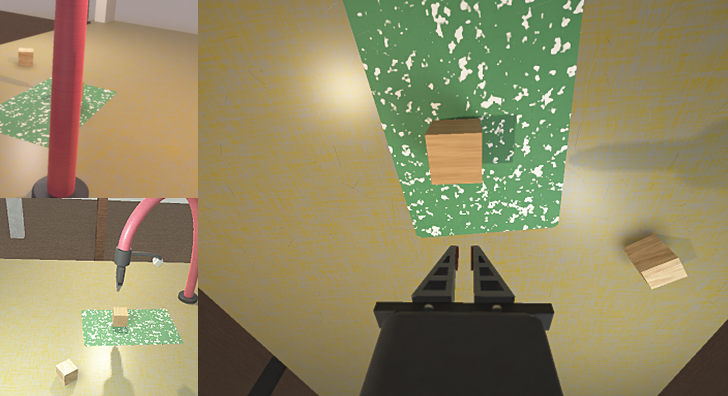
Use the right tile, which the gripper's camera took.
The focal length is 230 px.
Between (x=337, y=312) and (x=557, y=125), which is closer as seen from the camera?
(x=557, y=125)

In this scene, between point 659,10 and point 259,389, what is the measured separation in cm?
267.5

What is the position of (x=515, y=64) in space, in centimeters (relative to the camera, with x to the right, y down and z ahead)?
(5.5, -14.1, 24.4)

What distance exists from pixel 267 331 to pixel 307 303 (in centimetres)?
18.4

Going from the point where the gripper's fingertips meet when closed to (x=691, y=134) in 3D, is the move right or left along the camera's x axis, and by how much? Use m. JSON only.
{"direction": "right", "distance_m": 0.272}

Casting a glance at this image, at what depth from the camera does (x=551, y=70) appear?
9.71 inches

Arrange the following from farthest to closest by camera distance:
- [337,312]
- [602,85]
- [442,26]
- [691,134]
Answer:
[337,312] → [691,134] → [602,85] → [442,26]

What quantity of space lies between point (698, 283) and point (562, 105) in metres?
0.439

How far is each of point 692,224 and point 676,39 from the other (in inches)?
10.64

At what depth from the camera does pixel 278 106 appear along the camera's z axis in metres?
0.275

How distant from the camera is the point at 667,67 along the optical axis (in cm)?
24.2

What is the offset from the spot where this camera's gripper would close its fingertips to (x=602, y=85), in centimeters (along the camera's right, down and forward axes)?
(15.0, -15.9, 8.7)

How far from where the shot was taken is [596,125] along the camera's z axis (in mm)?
277

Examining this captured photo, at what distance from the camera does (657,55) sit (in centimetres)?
23.7

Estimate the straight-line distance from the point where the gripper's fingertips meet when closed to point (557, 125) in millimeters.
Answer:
200

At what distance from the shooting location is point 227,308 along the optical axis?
20.13 inches

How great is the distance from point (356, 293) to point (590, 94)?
514 mm

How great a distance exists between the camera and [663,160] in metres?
0.297

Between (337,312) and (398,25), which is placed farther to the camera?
(337,312)

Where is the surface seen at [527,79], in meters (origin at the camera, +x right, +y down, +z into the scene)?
(0.070, -0.129, 0.251)

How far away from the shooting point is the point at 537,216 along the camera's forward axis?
0.351 m

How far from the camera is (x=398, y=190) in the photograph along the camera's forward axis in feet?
1.092

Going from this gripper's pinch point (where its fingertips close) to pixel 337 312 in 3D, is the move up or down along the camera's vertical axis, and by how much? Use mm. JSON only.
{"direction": "down", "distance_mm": 215}

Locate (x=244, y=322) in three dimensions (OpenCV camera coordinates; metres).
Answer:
(-0.507, 0.289, 0.540)

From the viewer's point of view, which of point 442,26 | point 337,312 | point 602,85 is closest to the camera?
point 442,26

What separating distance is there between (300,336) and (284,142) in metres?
0.520
